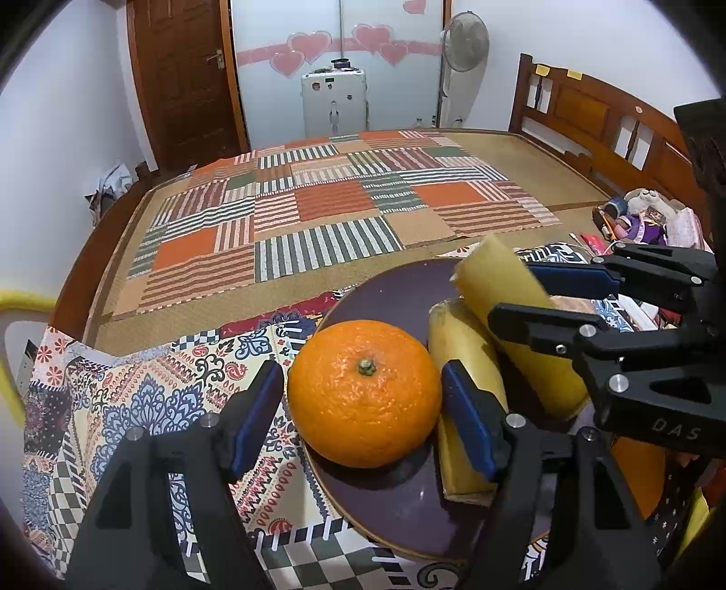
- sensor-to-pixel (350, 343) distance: 10.6 centimetres.
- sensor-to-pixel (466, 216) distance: 61.2 centimetres.
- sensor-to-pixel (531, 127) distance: 113.6 centimetres.
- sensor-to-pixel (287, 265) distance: 50.8 centimetres.
